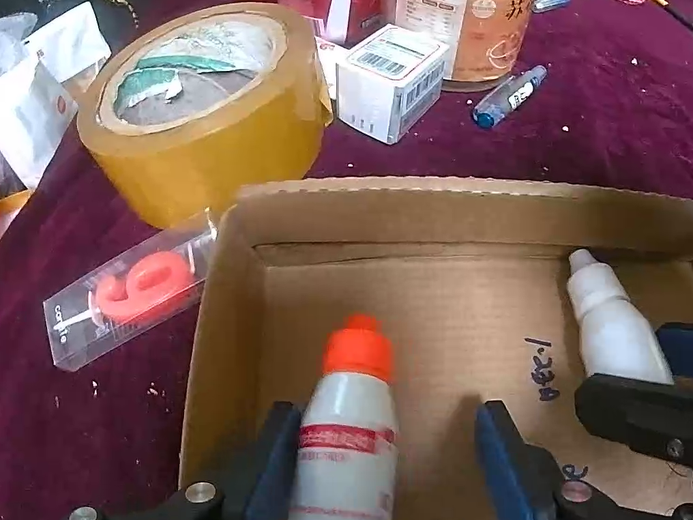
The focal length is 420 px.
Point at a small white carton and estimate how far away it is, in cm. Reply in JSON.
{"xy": [392, 82], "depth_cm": 15.5}
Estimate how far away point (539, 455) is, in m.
0.087
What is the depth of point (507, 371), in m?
0.136
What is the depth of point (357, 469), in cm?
9.7
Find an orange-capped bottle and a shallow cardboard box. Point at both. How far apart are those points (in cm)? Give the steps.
Orange-capped bottle: at (348, 447), depth ≈ 9.9 cm
Shallow cardboard box: at (546, 208), depth ≈ 13.0 cm
Gap in the image plane ≈ 9.1 cm
Depth gap = 13.0 - 9.9 = 3.1 cm
Distance = sqrt(gap in the image plane^2 + depth gap^2) = sqrt(9.1^2 + 3.1^2) = 9.6 cm
